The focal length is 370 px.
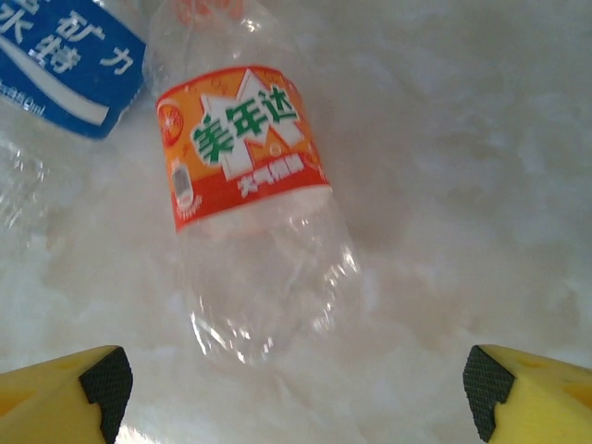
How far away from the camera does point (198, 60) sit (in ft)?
0.36

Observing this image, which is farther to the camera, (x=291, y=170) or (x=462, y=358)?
(x=462, y=358)

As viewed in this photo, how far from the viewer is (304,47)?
0.16 metres

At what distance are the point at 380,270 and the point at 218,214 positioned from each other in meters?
0.08

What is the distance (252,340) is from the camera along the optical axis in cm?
15.8

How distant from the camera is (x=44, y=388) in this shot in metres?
0.07

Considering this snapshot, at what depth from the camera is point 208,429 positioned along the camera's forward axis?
0.16 m

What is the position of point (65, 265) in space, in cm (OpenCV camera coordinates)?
(-11.6, 2.0, 18.2)

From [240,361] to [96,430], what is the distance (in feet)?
0.28

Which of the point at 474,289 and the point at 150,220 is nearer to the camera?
the point at 474,289

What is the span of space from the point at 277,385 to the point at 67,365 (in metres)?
0.10

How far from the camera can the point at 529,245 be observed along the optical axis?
141mm

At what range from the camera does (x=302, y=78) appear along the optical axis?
0.16 meters

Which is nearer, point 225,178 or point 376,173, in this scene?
point 225,178

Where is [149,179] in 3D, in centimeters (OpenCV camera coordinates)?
(-7.1, -2.2, 17.4)

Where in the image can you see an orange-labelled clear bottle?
(251, 213)

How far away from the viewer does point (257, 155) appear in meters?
0.10

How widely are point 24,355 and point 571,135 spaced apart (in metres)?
0.27
